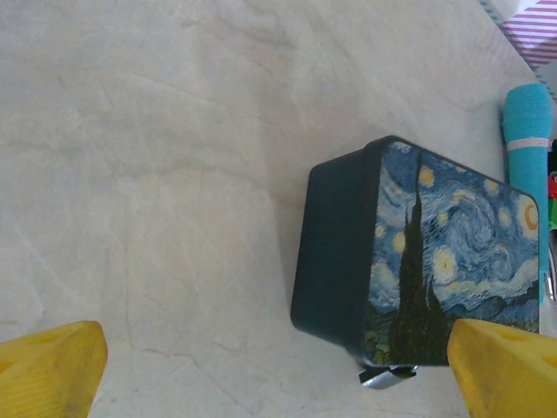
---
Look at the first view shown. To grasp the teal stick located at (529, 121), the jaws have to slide right.
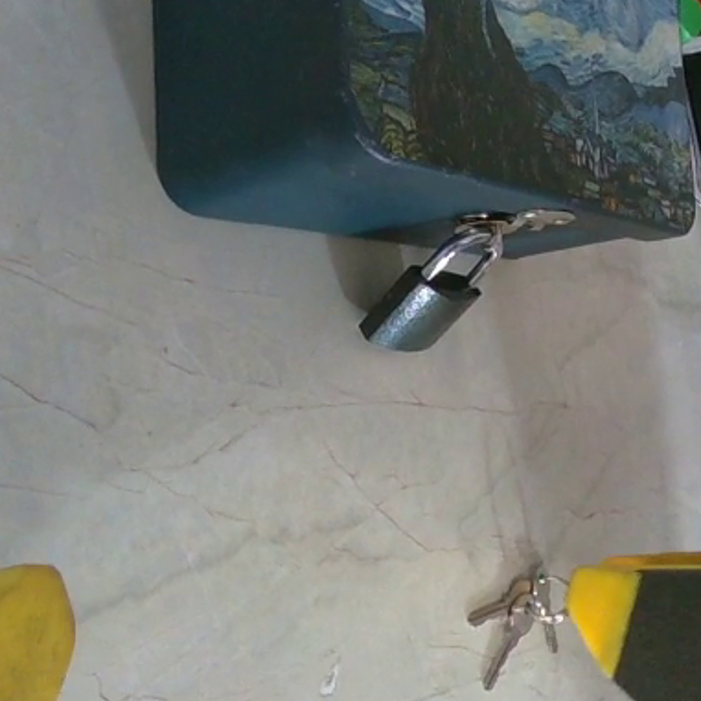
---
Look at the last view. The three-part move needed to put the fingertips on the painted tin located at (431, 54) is 0.2 centimeters right, 5.8 centimeters up and 10.0 centimeters forward.
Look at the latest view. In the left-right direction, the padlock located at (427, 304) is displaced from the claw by 0.2 centimeters right.
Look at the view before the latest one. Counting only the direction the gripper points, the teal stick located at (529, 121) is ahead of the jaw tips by 29.3 centimeters.
